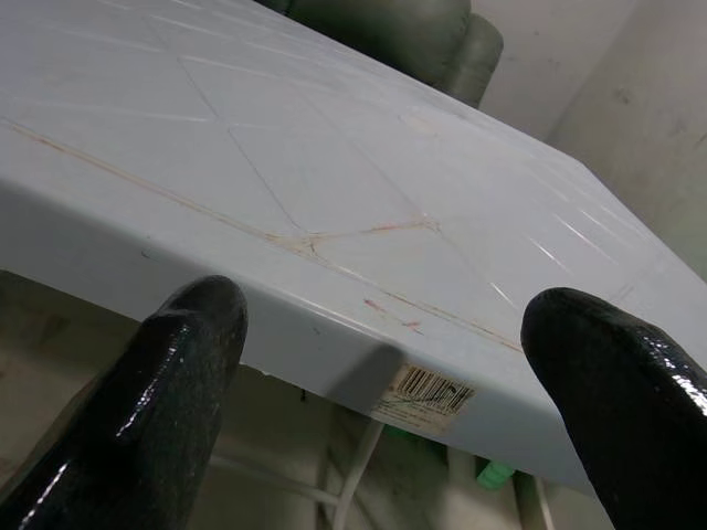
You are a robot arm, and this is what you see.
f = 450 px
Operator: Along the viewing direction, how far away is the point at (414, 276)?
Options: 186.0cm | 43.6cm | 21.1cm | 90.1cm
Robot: 21.1cm
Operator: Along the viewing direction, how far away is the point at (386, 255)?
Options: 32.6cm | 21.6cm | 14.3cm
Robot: 21.6cm
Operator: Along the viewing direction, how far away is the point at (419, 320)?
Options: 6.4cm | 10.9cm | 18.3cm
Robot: 18.3cm
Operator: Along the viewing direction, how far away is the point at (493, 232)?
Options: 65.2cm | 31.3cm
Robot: 31.3cm
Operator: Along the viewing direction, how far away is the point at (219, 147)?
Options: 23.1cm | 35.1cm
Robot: 23.1cm
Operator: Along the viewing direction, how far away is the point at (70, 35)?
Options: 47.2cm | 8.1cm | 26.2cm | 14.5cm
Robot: 26.2cm
